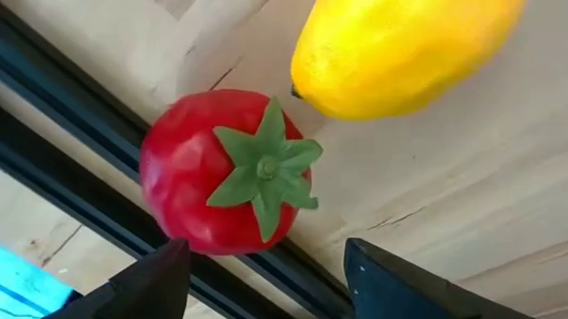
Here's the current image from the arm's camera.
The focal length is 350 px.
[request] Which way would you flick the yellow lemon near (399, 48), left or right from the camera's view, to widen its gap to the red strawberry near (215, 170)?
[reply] right
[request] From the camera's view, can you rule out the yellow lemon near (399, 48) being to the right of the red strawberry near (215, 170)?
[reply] no
